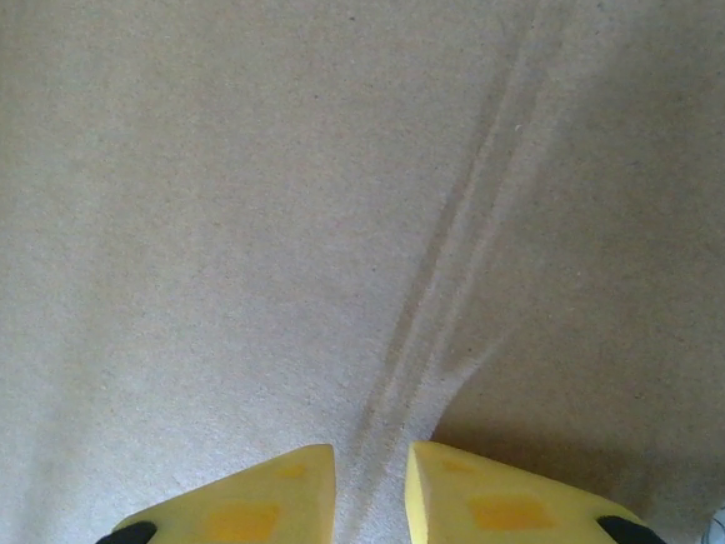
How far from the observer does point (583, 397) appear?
7.8 cm

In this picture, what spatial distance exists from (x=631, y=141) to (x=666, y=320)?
2.7 centimetres

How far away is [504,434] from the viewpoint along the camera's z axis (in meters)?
0.09

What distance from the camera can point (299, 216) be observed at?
3.89 inches

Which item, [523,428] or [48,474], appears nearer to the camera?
[523,428]

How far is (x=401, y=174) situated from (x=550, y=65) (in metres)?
0.03

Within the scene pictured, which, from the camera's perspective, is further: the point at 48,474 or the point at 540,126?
the point at 48,474

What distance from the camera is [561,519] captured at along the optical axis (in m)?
0.06

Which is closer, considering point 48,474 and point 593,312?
point 593,312

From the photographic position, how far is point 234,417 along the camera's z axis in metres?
0.11

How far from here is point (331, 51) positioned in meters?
0.09

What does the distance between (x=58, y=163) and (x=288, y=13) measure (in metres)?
0.08

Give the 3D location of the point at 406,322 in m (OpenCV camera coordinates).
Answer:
(0.008, 0.009, 0.091)

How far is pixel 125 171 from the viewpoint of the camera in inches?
4.73

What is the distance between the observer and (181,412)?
0.12 meters

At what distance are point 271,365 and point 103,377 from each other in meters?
0.06

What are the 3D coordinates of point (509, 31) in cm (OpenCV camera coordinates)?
(2.3, -3.8, 7.7)

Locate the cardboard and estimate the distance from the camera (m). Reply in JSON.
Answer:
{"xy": [278, 205], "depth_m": 0.101}
